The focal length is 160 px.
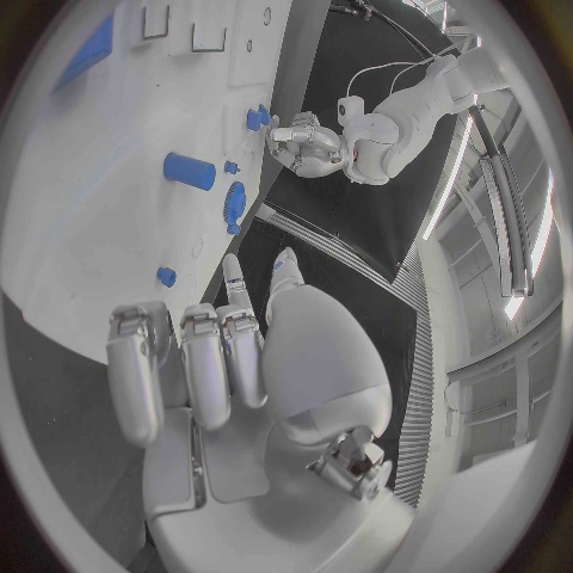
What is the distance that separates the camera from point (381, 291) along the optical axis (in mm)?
1039

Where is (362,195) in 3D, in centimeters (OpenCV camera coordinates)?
(51.1, -45.9, 88.5)

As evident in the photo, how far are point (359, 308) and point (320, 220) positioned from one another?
559mm

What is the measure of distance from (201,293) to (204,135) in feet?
0.644

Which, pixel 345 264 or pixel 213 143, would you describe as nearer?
pixel 213 143

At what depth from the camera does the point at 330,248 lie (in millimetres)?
1123

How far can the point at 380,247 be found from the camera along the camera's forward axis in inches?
41.31

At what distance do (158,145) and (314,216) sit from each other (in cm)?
112.0

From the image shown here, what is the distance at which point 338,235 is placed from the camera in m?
1.125

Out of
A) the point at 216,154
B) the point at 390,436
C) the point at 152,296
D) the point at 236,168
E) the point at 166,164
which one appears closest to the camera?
the point at 166,164

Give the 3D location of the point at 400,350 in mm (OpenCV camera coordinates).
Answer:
(833, 363, 914)

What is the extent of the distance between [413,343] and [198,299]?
139.4cm

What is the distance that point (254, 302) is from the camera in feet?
2.663

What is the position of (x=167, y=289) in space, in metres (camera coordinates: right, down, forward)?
(-0.122, 0.003, 0.148)

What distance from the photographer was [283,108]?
32.4 centimetres

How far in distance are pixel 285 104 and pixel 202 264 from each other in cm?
40.2

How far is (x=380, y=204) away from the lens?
87.3 cm

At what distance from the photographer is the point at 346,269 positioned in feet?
3.368

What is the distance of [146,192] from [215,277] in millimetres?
233

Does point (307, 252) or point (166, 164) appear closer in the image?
point (166, 164)

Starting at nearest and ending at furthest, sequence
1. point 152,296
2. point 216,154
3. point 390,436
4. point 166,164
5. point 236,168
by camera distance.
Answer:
point 166,164
point 152,296
point 216,154
point 236,168
point 390,436

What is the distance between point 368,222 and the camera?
98.0 centimetres

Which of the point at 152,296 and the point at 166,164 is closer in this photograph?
the point at 166,164
